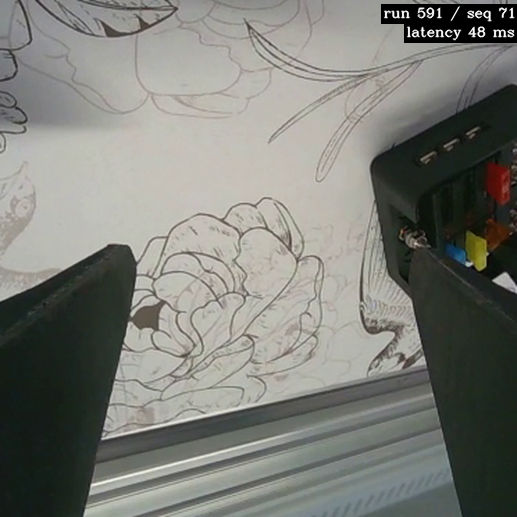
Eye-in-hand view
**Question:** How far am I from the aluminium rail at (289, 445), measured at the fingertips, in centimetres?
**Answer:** 23.2 centimeters

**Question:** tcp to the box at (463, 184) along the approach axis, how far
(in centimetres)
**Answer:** 7.5 centimeters

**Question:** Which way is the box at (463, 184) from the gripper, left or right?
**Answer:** right

